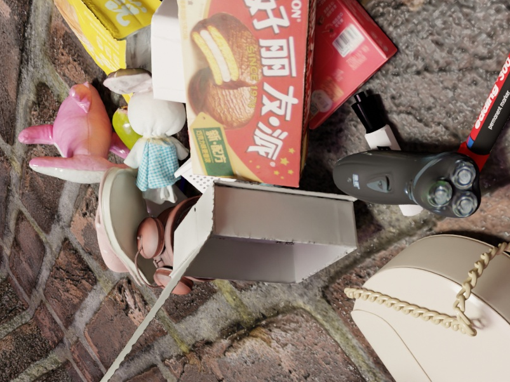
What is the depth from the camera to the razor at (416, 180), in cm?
50.4
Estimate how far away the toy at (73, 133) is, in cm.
91.1
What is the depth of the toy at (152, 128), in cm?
78.3
